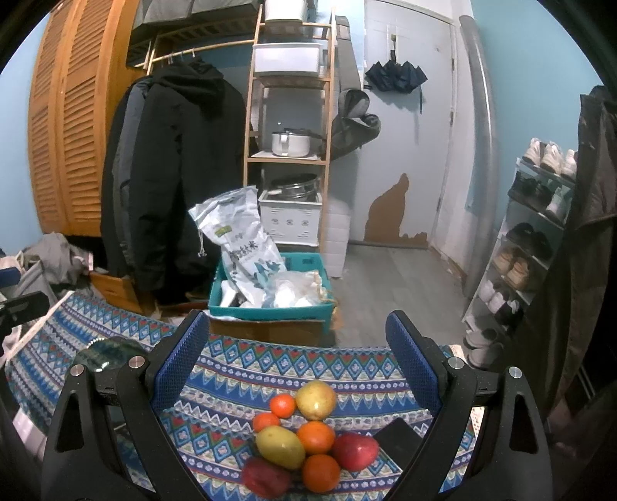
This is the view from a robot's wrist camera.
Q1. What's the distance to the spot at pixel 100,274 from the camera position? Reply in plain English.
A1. The range from the camera to the spot at pixel 100,274 is 0.852 meters.

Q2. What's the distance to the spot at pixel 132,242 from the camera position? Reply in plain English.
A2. The range from the camera to the spot at pixel 132,242 is 0.609 meters.

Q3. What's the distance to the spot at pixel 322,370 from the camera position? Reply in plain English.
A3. The range from the camera to the spot at pixel 322,370 is 0.425 meters.

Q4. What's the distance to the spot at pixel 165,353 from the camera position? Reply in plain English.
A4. The range from the camera to the spot at pixel 165,353 is 0.073 meters.

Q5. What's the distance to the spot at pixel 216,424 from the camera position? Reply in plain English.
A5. The range from the camera to the spot at pixel 216,424 is 0.306 meters.

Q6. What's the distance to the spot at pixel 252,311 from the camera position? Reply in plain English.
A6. The range from the camera to the spot at pixel 252,311 is 0.610 meters.

